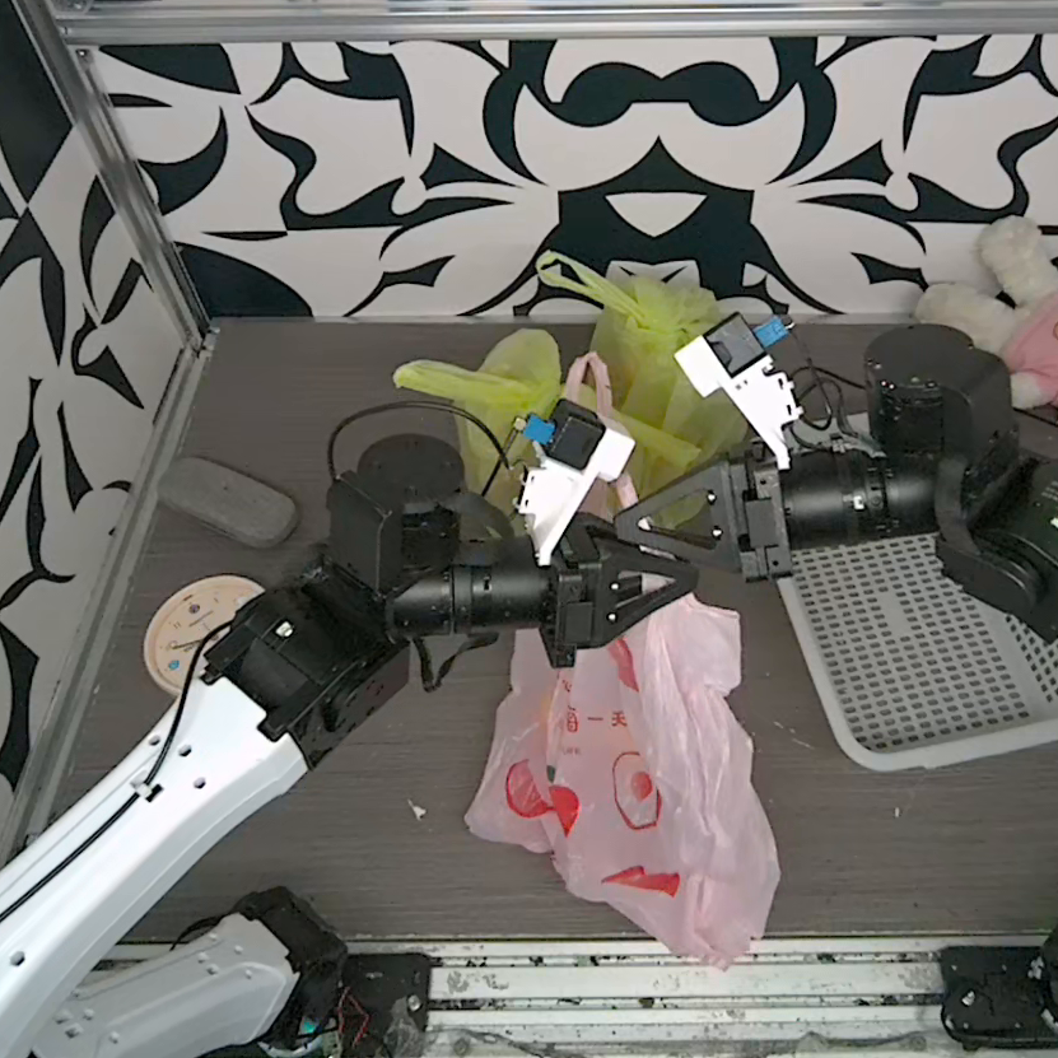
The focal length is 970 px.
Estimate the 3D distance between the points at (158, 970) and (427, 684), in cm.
22.6
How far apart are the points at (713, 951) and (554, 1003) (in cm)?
17.9
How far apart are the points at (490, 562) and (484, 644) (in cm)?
7.8
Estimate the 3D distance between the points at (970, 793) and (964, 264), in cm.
63.8
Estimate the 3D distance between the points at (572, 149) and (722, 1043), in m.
0.867
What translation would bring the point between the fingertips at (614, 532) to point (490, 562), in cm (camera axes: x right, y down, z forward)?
-7.2, 1.5, -1.7
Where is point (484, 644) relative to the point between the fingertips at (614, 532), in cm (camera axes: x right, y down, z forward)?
-8.2, 7.5, 3.2
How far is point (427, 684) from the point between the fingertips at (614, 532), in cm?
14.5
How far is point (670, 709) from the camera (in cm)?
62.6
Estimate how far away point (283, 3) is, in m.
0.948
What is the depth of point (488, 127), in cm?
106.8
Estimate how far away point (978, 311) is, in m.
1.162
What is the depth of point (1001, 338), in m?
1.147
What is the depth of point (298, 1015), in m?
0.653
